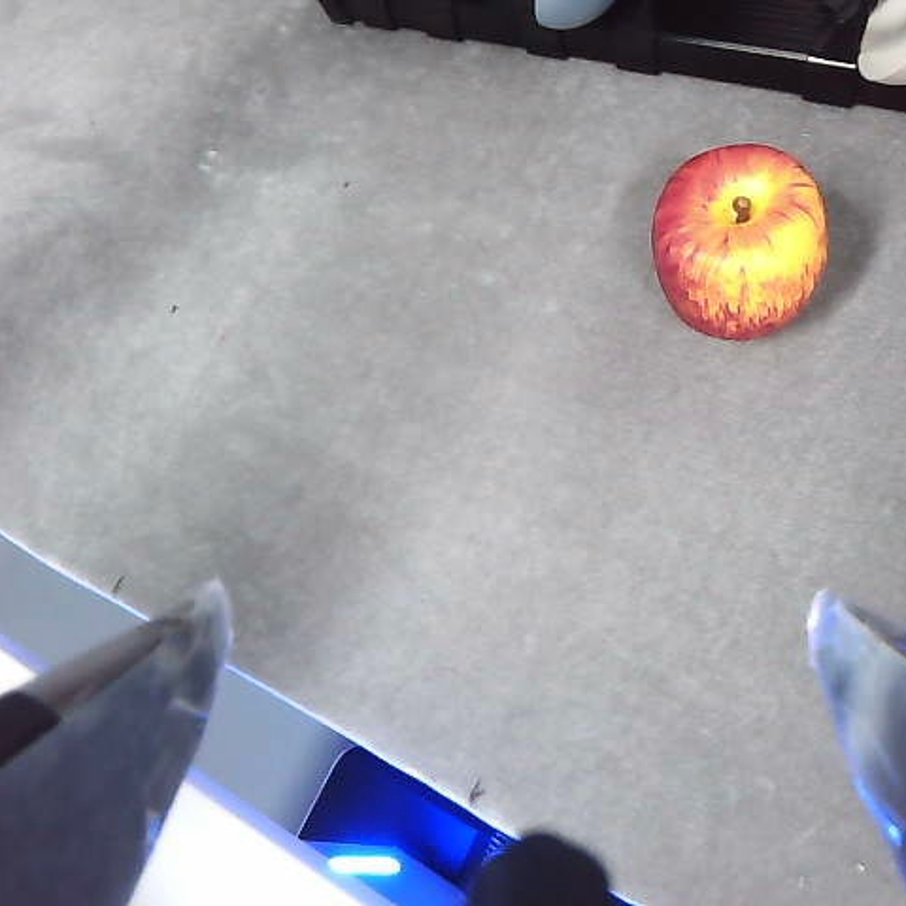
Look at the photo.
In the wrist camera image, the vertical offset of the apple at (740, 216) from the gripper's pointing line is 3.7 cm up.
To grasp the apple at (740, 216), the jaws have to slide right.
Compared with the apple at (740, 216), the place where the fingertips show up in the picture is lower.
